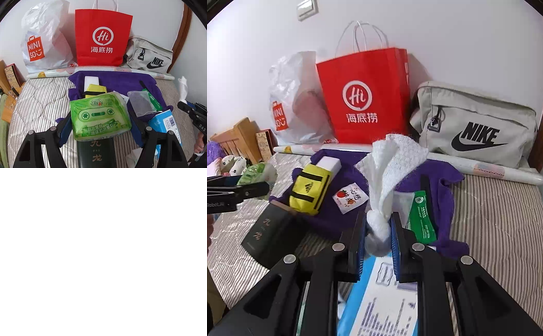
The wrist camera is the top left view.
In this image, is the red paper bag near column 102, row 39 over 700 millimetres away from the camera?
no
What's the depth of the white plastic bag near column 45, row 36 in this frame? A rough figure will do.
about 206 millimetres
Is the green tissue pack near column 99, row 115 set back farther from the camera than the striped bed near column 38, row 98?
no
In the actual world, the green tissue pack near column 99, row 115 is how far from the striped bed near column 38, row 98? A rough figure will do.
about 287 millimetres
